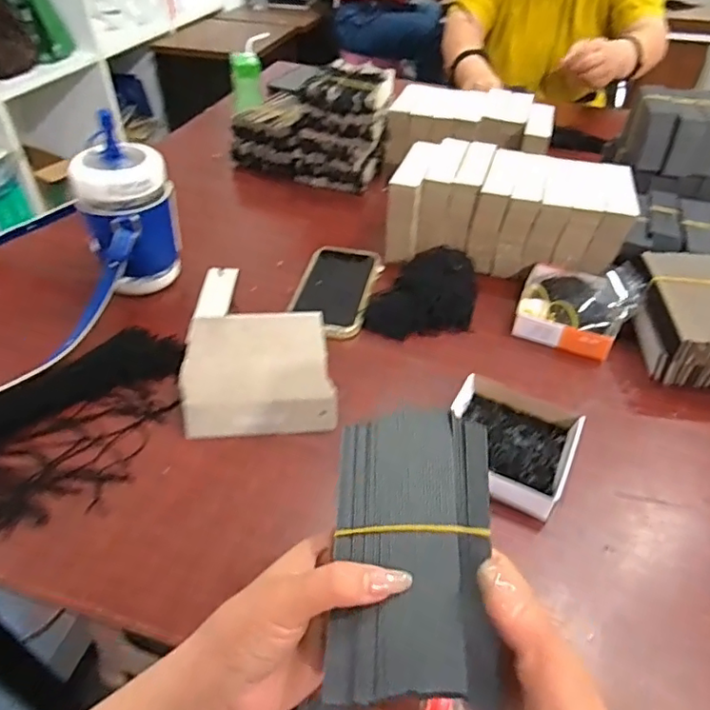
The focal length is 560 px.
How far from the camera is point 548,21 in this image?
1232 millimetres

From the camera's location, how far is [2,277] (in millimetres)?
625

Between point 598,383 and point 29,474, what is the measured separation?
1.681ft

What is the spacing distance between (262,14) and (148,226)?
223.4 cm

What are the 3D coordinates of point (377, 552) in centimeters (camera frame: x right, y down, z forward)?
(1.0, 9.0, 25.7)

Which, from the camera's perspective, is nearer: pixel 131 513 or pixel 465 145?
pixel 131 513

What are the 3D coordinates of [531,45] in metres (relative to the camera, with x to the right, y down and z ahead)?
(0.407, -0.715, 1.256)

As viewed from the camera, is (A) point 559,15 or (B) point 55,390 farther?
(A) point 559,15

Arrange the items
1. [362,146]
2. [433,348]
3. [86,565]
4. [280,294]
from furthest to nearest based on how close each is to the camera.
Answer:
1. [362,146]
2. [280,294]
3. [433,348]
4. [86,565]

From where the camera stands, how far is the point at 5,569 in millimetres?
402

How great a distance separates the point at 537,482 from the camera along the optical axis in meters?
0.444

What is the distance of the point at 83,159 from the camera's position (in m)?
0.547

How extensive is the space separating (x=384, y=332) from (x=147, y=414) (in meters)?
0.247

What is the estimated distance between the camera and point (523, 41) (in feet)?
4.110

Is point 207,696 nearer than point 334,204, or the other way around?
point 207,696

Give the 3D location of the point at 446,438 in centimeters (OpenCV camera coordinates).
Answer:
(4.6, 4.2, 27.9)

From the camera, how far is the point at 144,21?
1.989m

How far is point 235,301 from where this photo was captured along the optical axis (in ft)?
2.067

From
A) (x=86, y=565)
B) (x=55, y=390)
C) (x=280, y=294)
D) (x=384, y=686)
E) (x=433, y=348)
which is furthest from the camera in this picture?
(x=280, y=294)

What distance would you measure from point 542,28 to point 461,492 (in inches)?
52.03

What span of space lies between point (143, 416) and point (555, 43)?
125.3 cm

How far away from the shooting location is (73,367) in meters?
0.528

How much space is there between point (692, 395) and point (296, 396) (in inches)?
15.04
